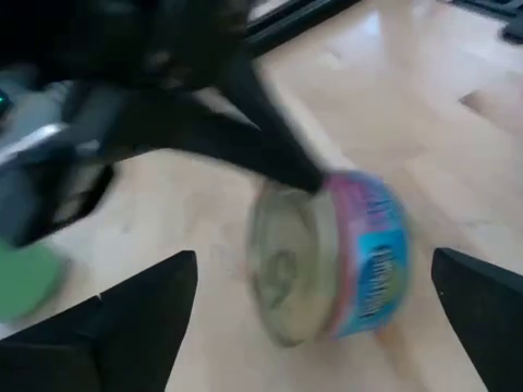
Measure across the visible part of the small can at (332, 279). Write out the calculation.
Actual size ≈ 5.6 cm
Opposite edges: (319, 193), (341, 337)
Size in pixels = sqrt((341 - 319)^2 + (337 - 193)^2) = 146 px
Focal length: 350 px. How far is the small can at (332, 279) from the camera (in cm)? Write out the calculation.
Depth = focal length * actual size / size in pixels = 350 * 5.6 / 146 = 13.4 cm
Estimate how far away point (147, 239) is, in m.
0.300
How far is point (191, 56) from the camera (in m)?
0.107
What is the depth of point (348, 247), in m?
0.128
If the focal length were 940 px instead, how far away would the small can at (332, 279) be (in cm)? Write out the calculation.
Depth = focal length * actual size / size in pixels = 940 * 5.6 / 146 = 36.1 cm
